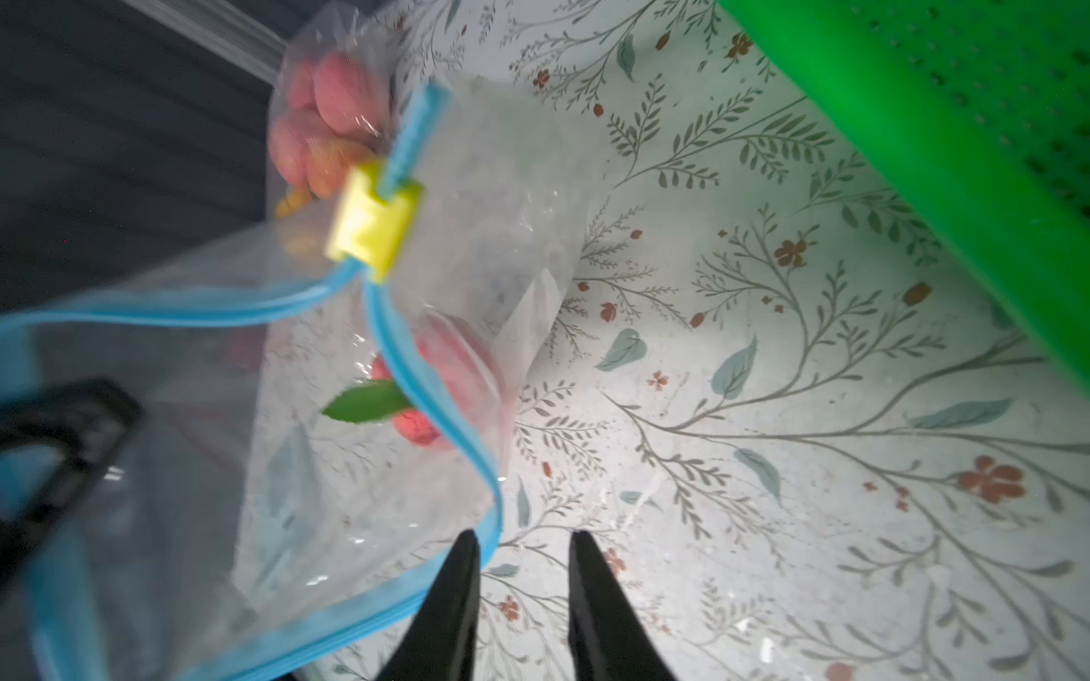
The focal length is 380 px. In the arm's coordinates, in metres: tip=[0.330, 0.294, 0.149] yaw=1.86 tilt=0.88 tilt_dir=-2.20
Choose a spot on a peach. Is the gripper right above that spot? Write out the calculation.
Peach: at (349, 91)
Spot straight below the gripper: (682, 479)
Error right in the image ≈ -0.264 m
Error up in the image ≈ 0.311 m
Image right, in the arm's axes = (cos(yaw), sin(yaw)) = (cos(1.86), sin(1.86)) = (-0.285, 0.958)
Image up, in the arm's axes = (-sin(yaw), cos(yaw)) = (-0.958, -0.285)
Move = error right × image right + error up × image up = -0.264 × (-0.285, 0.958) + 0.311 × (-0.958, -0.285) = (-0.223, -0.342) m
New position = tip + move = (0.330, 0.294) + (-0.223, -0.342) = (0.107, -0.048) m
Distance to move = √((-0.223)² + (-0.342)²) = 0.408 m
Lined up (within 0.02 m)? 0.408 ≥ 0.02, so no
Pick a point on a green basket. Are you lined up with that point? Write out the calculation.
Green basket: at (951, 86)
Spot straight below the gripper: (682, 479)
Error right in the image ≈ 0.119 m
Error up in the image ≈ 0.154 m
Image right, in the arm's axes = (cos(yaw), sin(yaw)) = (cos(1.86), sin(1.86)) = (-0.285, 0.958)
Image up, in the arm's axes = (-sin(yaw), cos(yaw)) = (-0.958, -0.285)
Move = error right × image right + error up × image up = 0.119 × (-0.285, 0.958) + 0.154 × (-0.958, -0.285) = (-0.181, 0.070) m
New position = tip + move = (0.330, 0.294) + (-0.181, 0.070) = (0.149, 0.364) m
Distance to move = √((-0.181)² + 0.070²) = 0.194 m
Lined up (within 0.02 m)? 0.194 ≥ 0.02, so no
